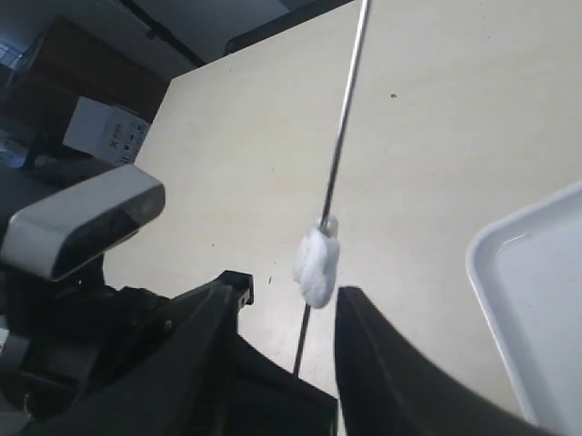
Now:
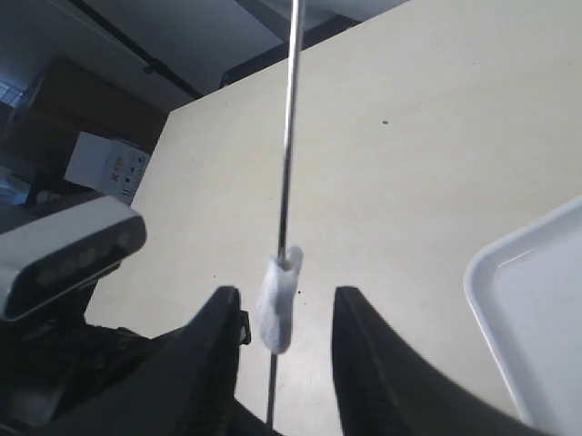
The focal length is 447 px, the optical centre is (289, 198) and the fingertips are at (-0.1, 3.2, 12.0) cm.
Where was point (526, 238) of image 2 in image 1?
[530, 217]
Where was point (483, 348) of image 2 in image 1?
[481, 323]
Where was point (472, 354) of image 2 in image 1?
[470, 330]
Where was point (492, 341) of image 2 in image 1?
[491, 318]
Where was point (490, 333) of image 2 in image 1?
[490, 310]
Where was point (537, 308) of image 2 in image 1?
[539, 286]
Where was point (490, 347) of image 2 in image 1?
[489, 323]
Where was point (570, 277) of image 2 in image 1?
[573, 257]
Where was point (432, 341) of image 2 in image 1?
[430, 316]
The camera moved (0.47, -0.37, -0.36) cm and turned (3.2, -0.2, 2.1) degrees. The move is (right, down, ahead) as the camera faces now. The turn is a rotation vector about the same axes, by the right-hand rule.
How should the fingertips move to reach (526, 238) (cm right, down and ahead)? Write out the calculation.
Same point in image 1: (530, 217)
Lens distortion: small
Without the rotation = (530, 217) rotated by (-3.2, 0.2, -2.1) degrees = (534, 233)
Parallax in x = 534 - 526 = 8 px, too small to triangulate
Estimated depth: about 32.6 cm
Right of the camera: about 17.1 cm
Down from the camera: about 2.9 cm
From the fingertips = (right, down, depth) - fingertips = (17.1, 2.9, 32.6) - (-0.1, 3.2, 12.0) = (17.2, -0.3, 20.6) cm
Between the fingers? no
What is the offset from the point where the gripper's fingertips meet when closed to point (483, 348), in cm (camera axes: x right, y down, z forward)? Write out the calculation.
Same point in image 1: (481, 323)
Lens distortion: small
Without the rotation = (481, 323) rotated by (-3.2, 0.2, -2.1) degrees = (491, 343)
Parallax in x = 491 - 483 = 8 px, too small to triangulate
Estimated depth: about 32.1 cm
Right of the camera: about 13.8 cm
Down from the camera: about 10.6 cm
From the fingertips = (right, down, depth) - fingertips = (13.8, 10.6, 32.1) - (-0.1, 3.2, 12.0) = (13.9, 7.4, 20.1) cm
Between the fingers? no
